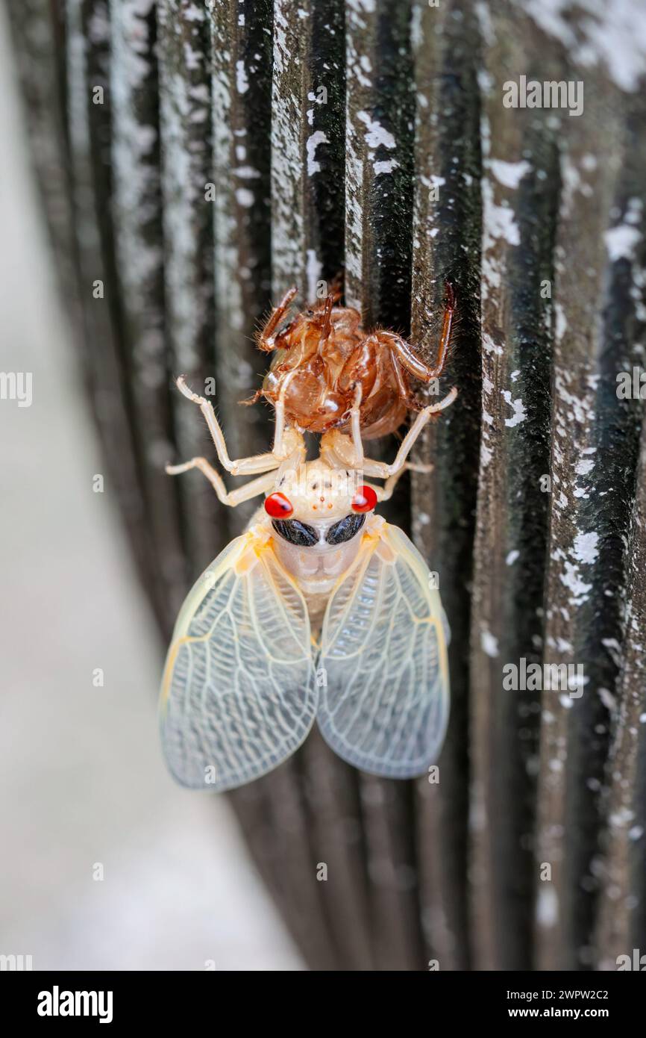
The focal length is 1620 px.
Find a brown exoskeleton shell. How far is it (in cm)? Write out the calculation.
Location: (343, 367)
Edge pixels: (258, 345), (436, 375)
Size in pixels = √((436 - 258)² + (375 - 345)²) = 181 px
Real size ≈ 1.5 cm
Distance = focal length × real size / size in pixels = 1620 × 1.5 / 181 = 13.4 cm
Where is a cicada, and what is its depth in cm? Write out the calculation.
Location: (307, 617)
Edge pixels: (282, 761), (356, 387)
Size in pixels = √((356 - 282)² + (761 - 387)²) = 381 px
Real size ≈ 3.4 cm
Distance = focal length × real size / size in pixels = 1620 × 3.4 / 381 = 14.5 cm
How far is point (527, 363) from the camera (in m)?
0.117
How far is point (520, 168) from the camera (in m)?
0.108
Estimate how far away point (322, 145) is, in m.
0.123
